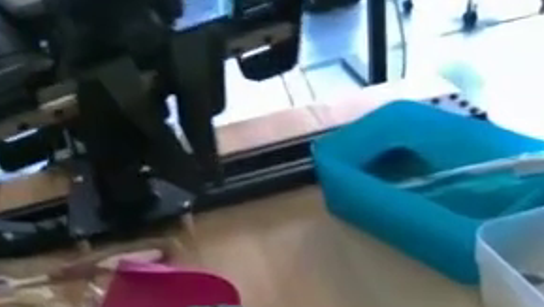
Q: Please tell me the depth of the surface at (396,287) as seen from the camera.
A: ~19.6 inches
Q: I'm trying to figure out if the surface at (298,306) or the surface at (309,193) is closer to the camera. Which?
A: the surface at (298,306)
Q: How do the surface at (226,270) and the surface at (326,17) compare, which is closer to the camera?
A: the surface at (226,270)
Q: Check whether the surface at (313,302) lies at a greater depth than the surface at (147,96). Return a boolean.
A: true
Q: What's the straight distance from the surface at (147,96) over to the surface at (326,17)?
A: ~130.9 inches
